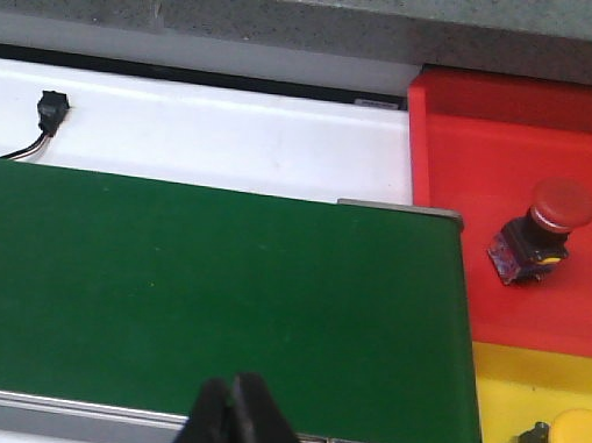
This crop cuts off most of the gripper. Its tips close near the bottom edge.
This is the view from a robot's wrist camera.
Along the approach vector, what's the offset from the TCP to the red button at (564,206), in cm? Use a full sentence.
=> The forward offset of the red button at (564,206) from the gripper's fingertips along the tool axis is 23.6 centimetres.
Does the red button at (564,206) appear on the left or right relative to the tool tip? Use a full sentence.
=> The side of the gripper that the red button at (564,206) is on is the right.
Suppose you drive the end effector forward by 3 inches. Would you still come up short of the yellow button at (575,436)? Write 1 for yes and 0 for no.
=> 1
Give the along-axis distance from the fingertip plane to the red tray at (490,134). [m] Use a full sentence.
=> In the gripper's forward direction, the gap from the tips to the red tray at (490,134) measures 0.389 metres.
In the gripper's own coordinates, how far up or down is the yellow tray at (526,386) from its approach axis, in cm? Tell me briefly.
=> It's 12.5 centimetres down in the gripper's frame.
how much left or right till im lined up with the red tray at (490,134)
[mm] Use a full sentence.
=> Lining my fingers up with the red tray at (490,134) takes a sideways move of 220 millimetres to the right.
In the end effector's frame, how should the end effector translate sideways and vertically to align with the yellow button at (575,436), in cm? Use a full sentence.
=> The gripper should go 16.7 centimetres to the right and 10.4 centimetres down.
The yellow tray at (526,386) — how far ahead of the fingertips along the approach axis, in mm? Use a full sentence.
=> Along the tool axis, the yellow tray at (526,386) sits beyond the tool tip by 208 millimetres.
